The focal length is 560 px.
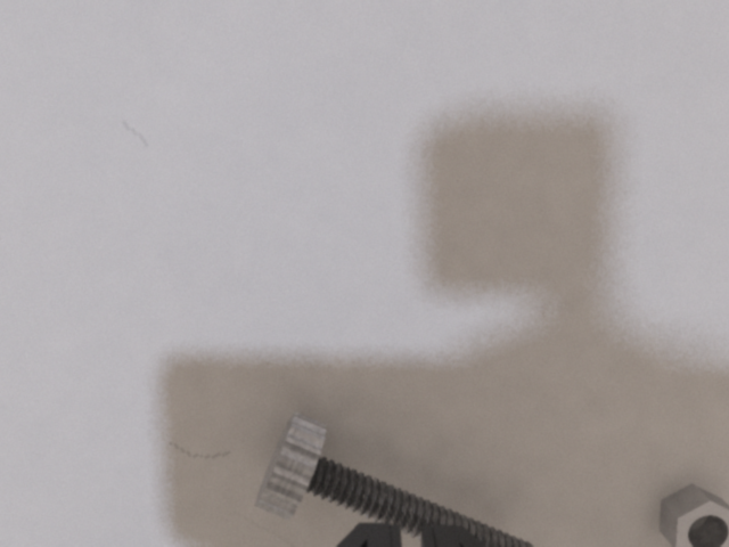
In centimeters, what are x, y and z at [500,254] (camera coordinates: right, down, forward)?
(2.7, -0.4, 11.4)

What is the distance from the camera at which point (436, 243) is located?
0.113 meters

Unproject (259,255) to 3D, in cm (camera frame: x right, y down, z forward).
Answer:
(-2.1, -0.4, 11.3)

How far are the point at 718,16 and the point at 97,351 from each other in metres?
0.138

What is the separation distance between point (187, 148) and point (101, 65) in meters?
0.022

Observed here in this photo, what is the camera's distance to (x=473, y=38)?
10.6 centimetres

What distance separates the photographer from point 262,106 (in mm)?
108

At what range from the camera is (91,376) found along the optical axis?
0.385 ft

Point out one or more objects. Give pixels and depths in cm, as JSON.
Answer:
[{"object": "nut", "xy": [691, 508], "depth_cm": 11.8}, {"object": "bolt", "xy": [352, 489], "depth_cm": 10.9}]

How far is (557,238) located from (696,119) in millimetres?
34

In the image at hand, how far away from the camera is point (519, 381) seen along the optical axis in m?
0.119

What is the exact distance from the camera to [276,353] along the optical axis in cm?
11.7

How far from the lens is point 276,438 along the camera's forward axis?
4.74 inches

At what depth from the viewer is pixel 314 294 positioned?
0.115 meters
